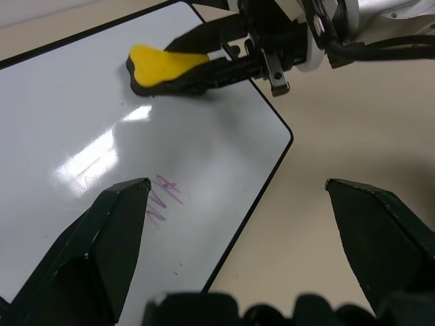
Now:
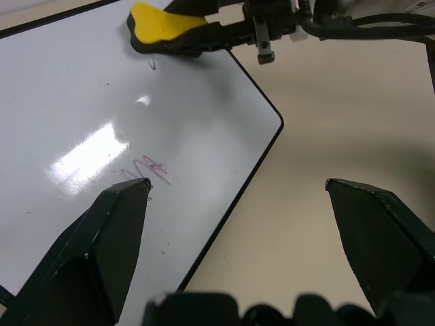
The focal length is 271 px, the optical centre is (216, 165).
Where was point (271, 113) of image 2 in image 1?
[281, 127]
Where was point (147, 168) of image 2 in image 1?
[159, 187]
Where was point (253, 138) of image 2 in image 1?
[264, 153]
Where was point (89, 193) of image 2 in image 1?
hidden
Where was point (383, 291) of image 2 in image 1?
on the gripper
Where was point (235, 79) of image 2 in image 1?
[245, 94]
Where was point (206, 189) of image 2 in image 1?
[218, 207]
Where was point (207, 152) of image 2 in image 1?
[219, 169]
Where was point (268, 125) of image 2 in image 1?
[278, 139]
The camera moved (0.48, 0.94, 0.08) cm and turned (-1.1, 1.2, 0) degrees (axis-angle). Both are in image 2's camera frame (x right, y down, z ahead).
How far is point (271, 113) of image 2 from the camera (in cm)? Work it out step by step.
In image 1: (281, 127)
Lens distortion: small
Corrected for the turn = (281, 127) rotated by (1.1, -1.2, 0) degrees = (275, 122)
Parallax in y = 122 - 113 = 9 px, too small to triangulate
Estimated depth ≈ 29.4 cm
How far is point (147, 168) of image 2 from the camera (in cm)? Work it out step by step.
In image 1: (159, 187)
Lens distortion: small
Corrected for the turn = (159, 187) rotated by (1.1, -1.2, 0) degrees = (153, 182)
Parallax in y = 182 - 168 = 14 px
Pixels from centre = 182 - 165 = 17 px
Depth = (focal length · move down - pixels from centre · move ahead) / parallax = (271 · 0.94 - 17 · 0.08) / 14 = (254.74 - 1.36) / 14 = 253.38 / 14 = 18.1 cm
